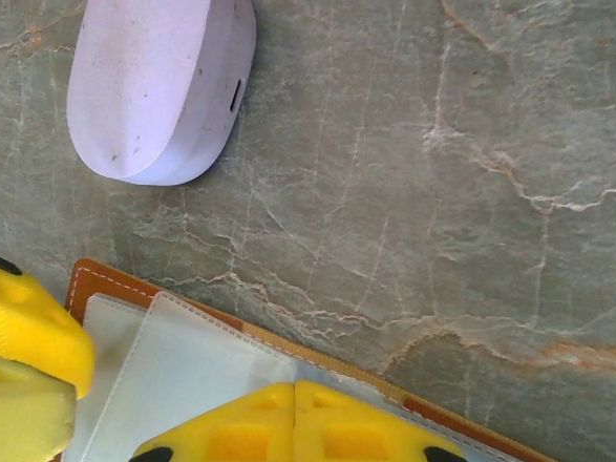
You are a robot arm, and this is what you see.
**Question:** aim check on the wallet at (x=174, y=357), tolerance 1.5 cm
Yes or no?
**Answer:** no

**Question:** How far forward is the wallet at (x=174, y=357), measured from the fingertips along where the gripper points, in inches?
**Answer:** 0.8 in

